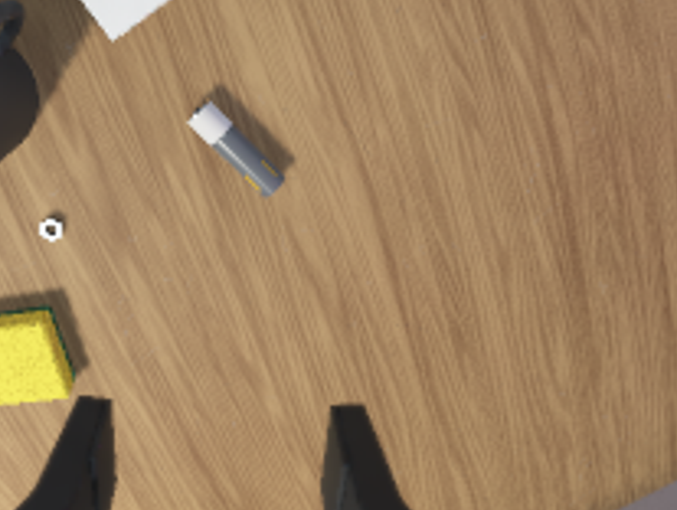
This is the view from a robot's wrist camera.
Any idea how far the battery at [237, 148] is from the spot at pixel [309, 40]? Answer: 7.6 centimetres
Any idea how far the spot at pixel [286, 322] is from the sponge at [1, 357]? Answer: 19.0 centimetres
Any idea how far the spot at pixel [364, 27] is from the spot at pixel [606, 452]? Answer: 41.1 centimetres
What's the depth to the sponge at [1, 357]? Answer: 41.7 centimetres
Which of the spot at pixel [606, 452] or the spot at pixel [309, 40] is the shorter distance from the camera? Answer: the spot at pixel [309, 40]
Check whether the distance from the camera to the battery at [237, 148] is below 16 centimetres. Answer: no
